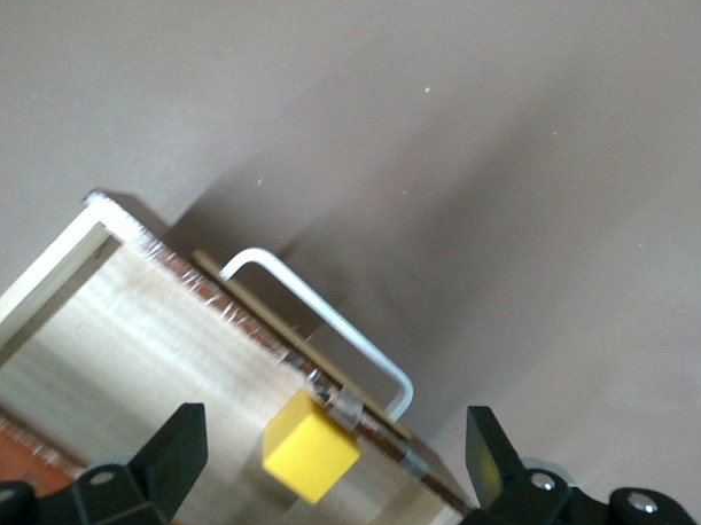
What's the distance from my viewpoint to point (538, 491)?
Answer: Depth: 0.100 m.
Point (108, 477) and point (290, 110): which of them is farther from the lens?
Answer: Point (290, 110) is further away.
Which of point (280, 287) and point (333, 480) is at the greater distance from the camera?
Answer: point (280, 287)
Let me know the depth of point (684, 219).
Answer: 0.518 m.
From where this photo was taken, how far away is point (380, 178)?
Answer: The camera is 0.451 m from point (380, 178).
